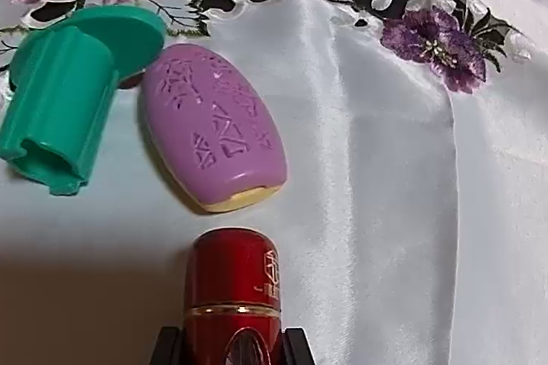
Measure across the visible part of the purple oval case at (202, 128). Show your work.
Real size ≈ 4.2 cm
Edges: (159, 153), (260, 97)
Size in pixels = sqrt((260 - 159)^2 + (153 - 97)^2) = 115 px
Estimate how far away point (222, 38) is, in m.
0.201
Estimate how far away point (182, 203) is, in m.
0.159
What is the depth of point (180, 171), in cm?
14.6
